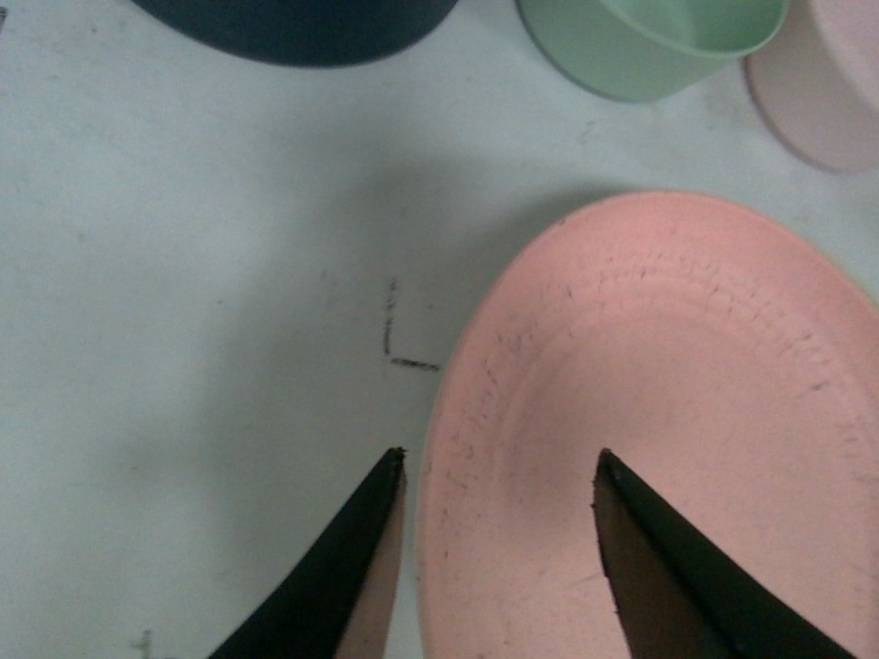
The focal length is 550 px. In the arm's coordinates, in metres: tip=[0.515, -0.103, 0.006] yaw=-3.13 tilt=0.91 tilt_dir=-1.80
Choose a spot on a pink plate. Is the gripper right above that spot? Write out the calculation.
Pink plate: pixel (669, 330)
Where the gripper would land: (410, 478)
Offset right in the picture ≈ 0.106 m
Offset up in the picture ≈ 0.063 m
Picture right, in the arm's axes = (cos(yaw), sin(yaw)) = (cos(-3.13), sin(-3.13)) = (-1.000, -0.012)
Picture up, in the arm's axes = (-sin(yaw), cos(yaw)) = (0.012, -1.000)
Move = offset right × picture right + offset up × picture up = 0.106 × (-1.000, -0.012) + 0.063 × (0.012, -1.000) = (-0.105, -0.064) m
Goal = tip + move = (0.515, -0.103) + (-0.105, -0.064) = (0.410, -0.167) m
Length of the move = √((-0.105)² + (-0.064)²) = 0.123 m
Lined up (within 0.02 m)? 0.123 ≥ 0.02, so no
